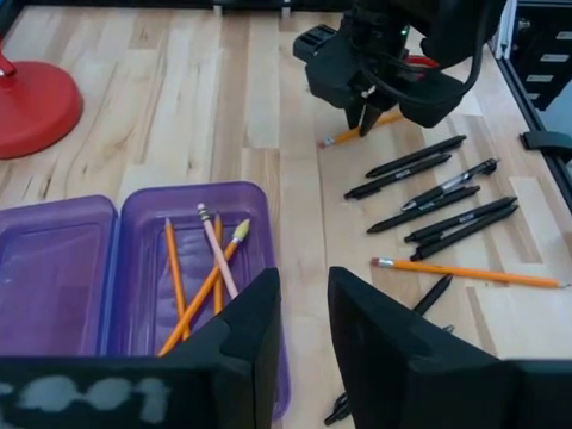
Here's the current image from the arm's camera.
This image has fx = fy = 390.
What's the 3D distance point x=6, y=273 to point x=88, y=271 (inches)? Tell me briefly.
They're about 3.1 inches apart.
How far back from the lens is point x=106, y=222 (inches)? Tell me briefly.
Its depth is about 14.5 inches.
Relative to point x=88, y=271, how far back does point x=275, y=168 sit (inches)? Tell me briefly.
Point x=275, y=168 sits 3.4 inches further back.
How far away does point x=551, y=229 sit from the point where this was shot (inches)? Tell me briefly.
Approximately 16.4 inches.
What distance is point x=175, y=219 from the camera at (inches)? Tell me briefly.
Roughly 15.4 inches from the viewpoint.
